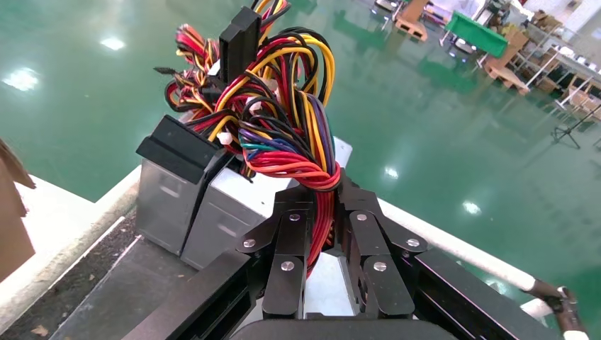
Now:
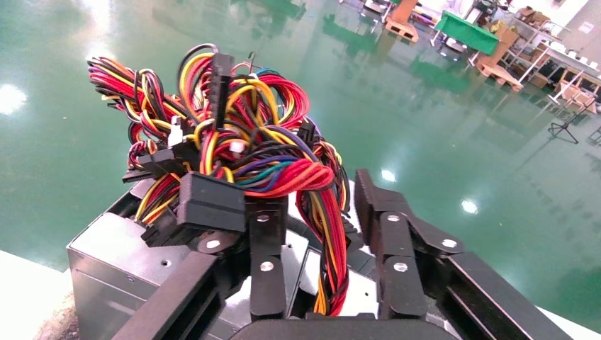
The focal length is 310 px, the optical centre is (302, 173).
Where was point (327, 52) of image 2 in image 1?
[335, 48]
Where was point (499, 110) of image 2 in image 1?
[505, 113]
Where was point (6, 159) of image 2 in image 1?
[34, 131]
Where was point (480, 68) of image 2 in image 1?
[488, 70]
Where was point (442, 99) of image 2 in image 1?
[448, 99]
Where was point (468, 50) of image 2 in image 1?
[477, 52]
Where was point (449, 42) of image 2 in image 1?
[459, 43]
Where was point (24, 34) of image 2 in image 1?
[50, 17]
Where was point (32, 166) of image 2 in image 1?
[57, 138]
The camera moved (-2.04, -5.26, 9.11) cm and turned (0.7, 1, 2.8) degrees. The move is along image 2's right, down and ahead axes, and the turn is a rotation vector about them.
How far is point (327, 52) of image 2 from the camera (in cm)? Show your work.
Match in image 1: (335, 48)
Lens distortion: small
With the camera's turn undone = (335, 48) rotated by (-0.7, -1, -2.8) degrees = (323, 51)
Disparity in x = 323 - 327 = -4 px, too small to triangulate
Depth by eye: about 329.1 cm
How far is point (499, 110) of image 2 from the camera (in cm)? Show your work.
Match in image 1: (505, 113)
Lens distortion: small
With the camera's turn undone = (505, 113) rotated by (-0.7, -1, -2.8) degrees = (494, 108)
Disparity in x = 494 - 499 = -5 px, too small to triangulate
Depth by eye: about 379.1 cm
